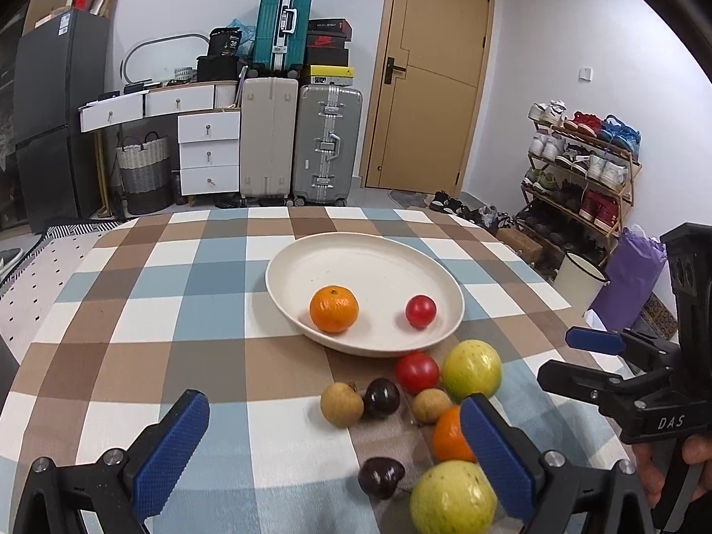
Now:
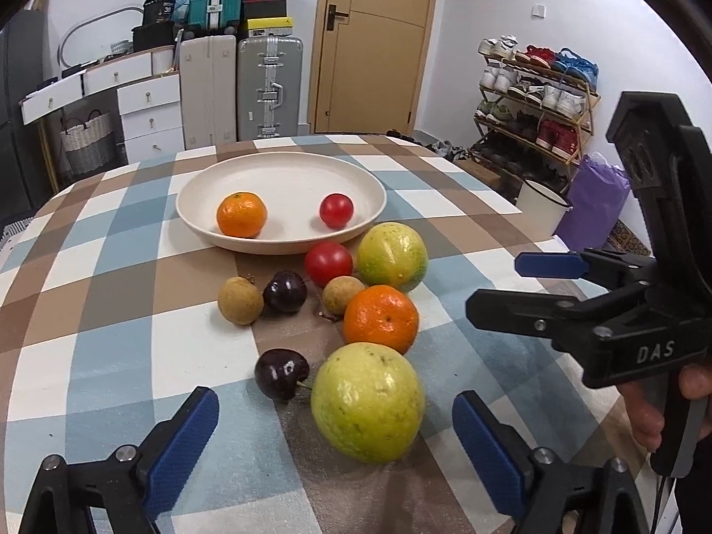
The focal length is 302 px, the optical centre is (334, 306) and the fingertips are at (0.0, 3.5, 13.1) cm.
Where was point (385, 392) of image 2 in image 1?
[477, 505]
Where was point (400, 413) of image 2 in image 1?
[484, 519]
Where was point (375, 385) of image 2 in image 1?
[471, 500]
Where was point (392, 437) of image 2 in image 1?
out of view
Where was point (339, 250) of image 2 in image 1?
[428, 361]
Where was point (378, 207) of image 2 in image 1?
[458, 314]
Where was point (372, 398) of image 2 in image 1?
[468, 510]
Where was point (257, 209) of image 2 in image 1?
[352, 308]
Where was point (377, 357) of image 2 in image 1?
[472, 477]
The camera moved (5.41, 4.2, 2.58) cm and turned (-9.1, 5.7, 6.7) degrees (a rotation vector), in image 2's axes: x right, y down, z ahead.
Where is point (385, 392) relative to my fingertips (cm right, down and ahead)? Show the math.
Same point in image 1: (477, 505)
Lens distortion: too large to triangulate
Depth ~ 12.2 cm
Right of the camera = (x - centre x) * depth / focal length = (385 - 334) * 12.2 / 302 = 2.1 cm
Down from the camera = (y - centre y) * depth / focal length = (392 - 306) * 12.2 / 302 = 3.5 cm
Offset = (right, down, depth) - fingertips = (2.1, 3.5, 12.2) - (0.0, 3.5, 13.1) = (2.1, 0.0, -0.9) cm
Is that point where the fingertips would close? maybe
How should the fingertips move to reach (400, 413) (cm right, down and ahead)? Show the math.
Same point in image 1: (484, 519)
Lens distortion: too large to triangulate
Depth ~ 12.0 cm
Right of the camera ~ 2.8 cm
Down from the camera ~ 4.6 cm
Offset = (right, down, depth) - fingertips = (2.8, 4.6, 12.0) - (0.0, 3.5, 13.1) = (2.8, 1.1, -1.1) cm
Is that point where the fingertips would close? maybe
